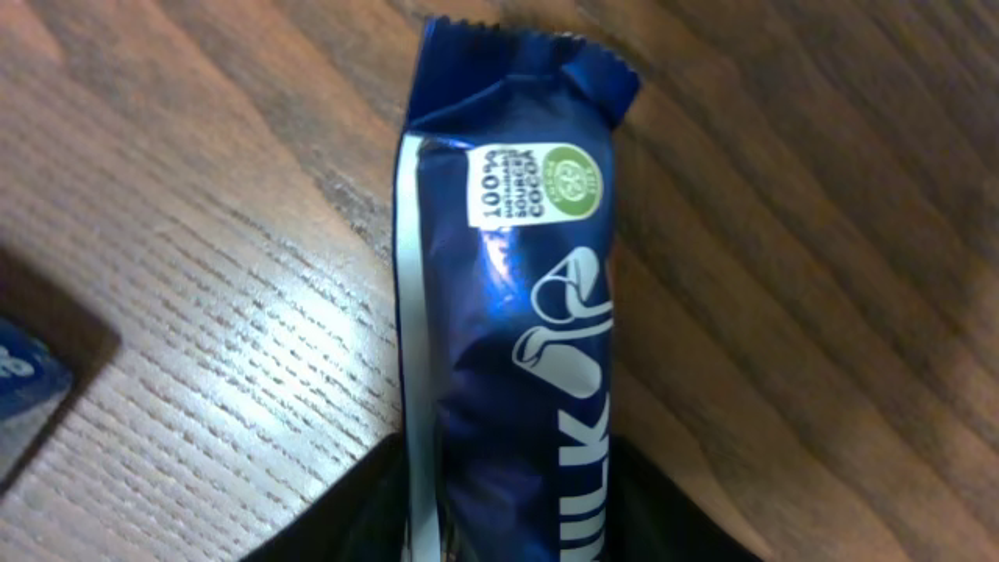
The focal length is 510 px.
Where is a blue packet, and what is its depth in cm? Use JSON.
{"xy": [522, 96], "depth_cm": 6.8}
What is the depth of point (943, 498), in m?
0.101
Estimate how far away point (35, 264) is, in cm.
9.0
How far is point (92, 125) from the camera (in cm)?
8.6
